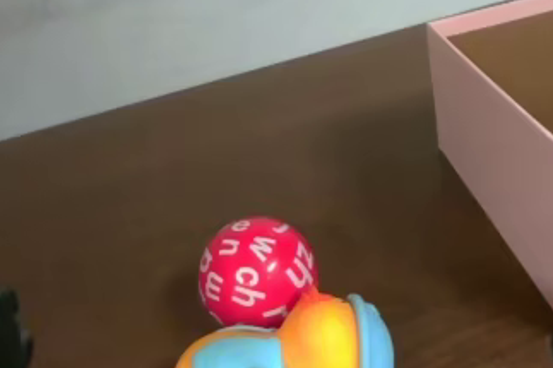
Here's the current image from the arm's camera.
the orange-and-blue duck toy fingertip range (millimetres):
167
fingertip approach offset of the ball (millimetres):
153
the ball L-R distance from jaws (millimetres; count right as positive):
-20
